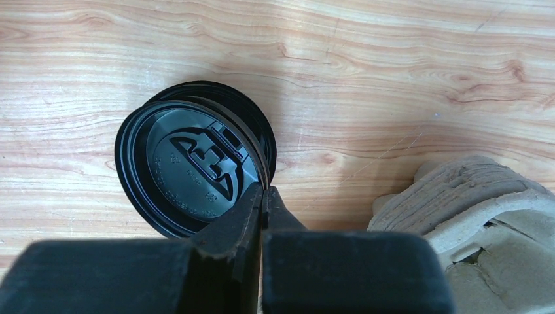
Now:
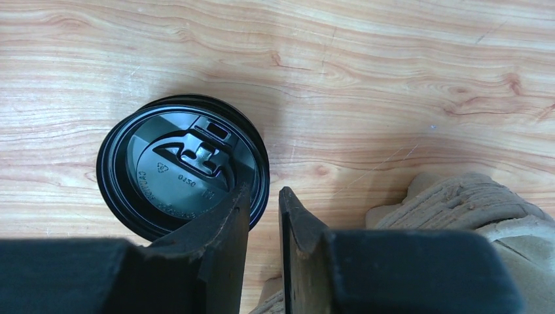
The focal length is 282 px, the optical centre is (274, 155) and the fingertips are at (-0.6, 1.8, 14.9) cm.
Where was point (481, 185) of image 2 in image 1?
[483, 165]
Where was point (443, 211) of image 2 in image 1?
[445, 191]
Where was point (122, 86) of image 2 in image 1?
[140, 78]
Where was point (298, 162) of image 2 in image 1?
[305, 150]
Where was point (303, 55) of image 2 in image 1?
[308, 46]
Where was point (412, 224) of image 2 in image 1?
[416, 205]
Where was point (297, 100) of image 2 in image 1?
[303, 89]
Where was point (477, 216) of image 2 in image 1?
[478, 193]
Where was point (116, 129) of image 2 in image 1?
[130, 120]
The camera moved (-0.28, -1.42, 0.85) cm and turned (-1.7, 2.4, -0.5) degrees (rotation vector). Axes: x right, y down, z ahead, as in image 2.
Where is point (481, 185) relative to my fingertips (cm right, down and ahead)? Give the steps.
In image 1: (483, 165)
Lens distortion: small
With the camera's turn undone = (483, 165) rotated by (1.7, -2.4, 0.5) degrees = (465, 158)
Shift in y = 158 − 185 = -27 px
Pixels from centre = 158 − 155 = 3 px
Depth = (focal length × move down − pixels from centre × move ahead) / shift = (282 × (-1.42) − 3 × 0.85) / (-27) = (-400.44 − 2.55) / (-27) = -402.99 / (-27) = 14.9 cm
Right of the camera ≈ 11.1 cm
Down from the camera ≈ 1.6 cm
From the fingertips = (right, down, depth) − fingertips = (11.1, 1.6, 14.9) − (-0.6, 1.8, 14.9) = (11.7, -0.2, 0.0) cm
Would closing now pinch that exact spot? no
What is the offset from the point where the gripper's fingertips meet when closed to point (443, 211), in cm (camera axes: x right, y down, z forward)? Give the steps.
In image 1: (445, 191)
Lens distortion: small
With the camera's turn undone = (445, 191) rotated by (1.7, -2.4, 0.5) degrees = (428, 183)
Shift in y = 183 − 211 = -28 px
Pixels from centre = 183 − 155 = 28 px
Depth = (focal length × move down − pixels from centre × move ahead) / shift = (282 × (-1.42) − 28 × 0.85) / (-28) = (-400.44 − 23.8) / (-28) = -424.24 / (-28) = 15.2 cm
Right of the camera = (x − centre x) × depth / focal length = (443 − 274) × 15.2 / 282 = 9.1 cm
Down from the camera = (y − centre y) × depth / focal length = (211 − 155) × 15.2 / 282 = 3.0 cm
From the fingertips = (right, down, depth) − fingertips = (9.1, 3.0, 15.2) − (-0.6, 1.8, 14.9) = (9.7, 1.2, 0.3) cm
Would closing now pinch that exact spot? no
